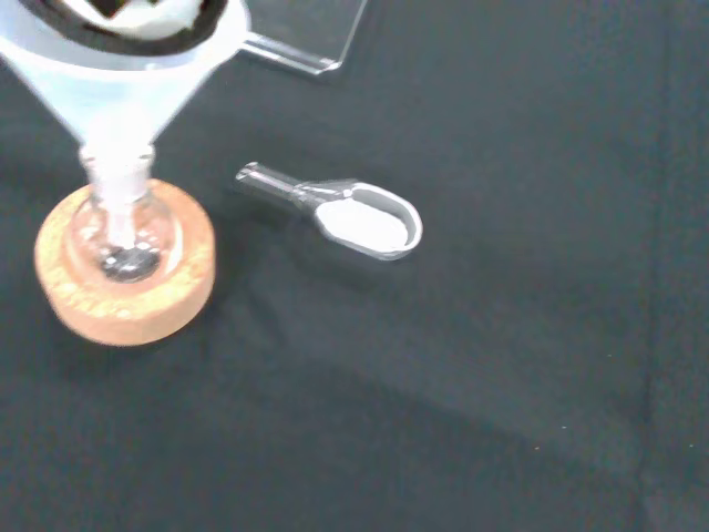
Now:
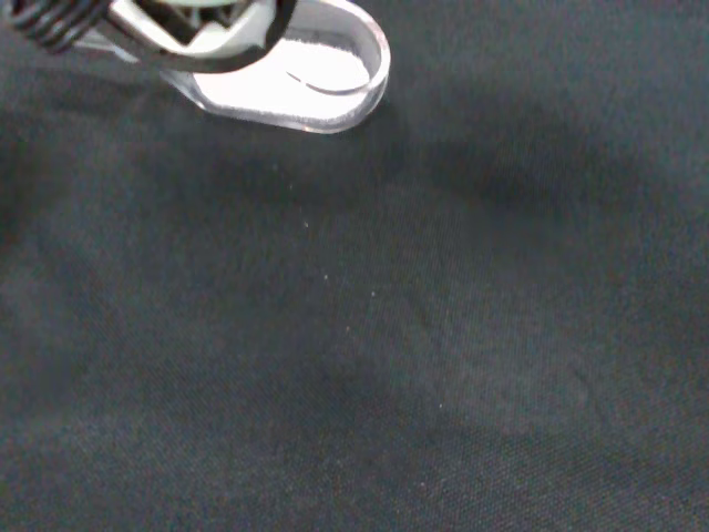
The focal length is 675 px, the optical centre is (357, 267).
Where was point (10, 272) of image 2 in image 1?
[234, 304]
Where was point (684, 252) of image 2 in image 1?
[527, 344]
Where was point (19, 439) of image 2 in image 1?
[246, 381]
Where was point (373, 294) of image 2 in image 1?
[396, 341]
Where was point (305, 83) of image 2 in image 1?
[372, 232]
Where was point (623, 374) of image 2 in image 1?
[494, 392]
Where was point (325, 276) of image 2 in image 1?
[376, 330]
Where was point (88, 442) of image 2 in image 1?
[275, 387]
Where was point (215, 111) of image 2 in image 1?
[329, 238]
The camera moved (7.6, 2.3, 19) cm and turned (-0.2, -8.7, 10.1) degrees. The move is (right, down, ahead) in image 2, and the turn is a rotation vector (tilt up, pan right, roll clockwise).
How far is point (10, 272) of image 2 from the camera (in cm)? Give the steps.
Same point in image 1: (234, 304)
Lens distortion: small
Without the rotation = (234, 304) rotated by (0.2, 8.7, -10.1) degrees = (345, 313)
Shift in x = 345 - 10 = 335 px
Pixels from centre = 345 - 357 = -12 px
Depth = (focal length × move right - pixels from centre × move ahead) / shift = (675 × 7.6 - (-12) × 19) / 335 = (5130 - (-228)) / 335 = 5358 / 335 = 16.0 cm
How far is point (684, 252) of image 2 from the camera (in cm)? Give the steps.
Same point in image 1: (527, 344)
Lens distortion: small
Without the rotation = (527, 344) rotated by (0.2, 8.7, -10.1) degrees = (652, 304)
Shift in y = 304 - 252 = 52 px
Pixels from centre = 304 - 267 = 37 px
Depth = (focal length × move down - pixels from centre × move ahead) / shift = (675 × 2.3 - 37 × 19) / 52 = (1552.5 - 703) / 52 = 849.5 / 52 = 16.3 cm
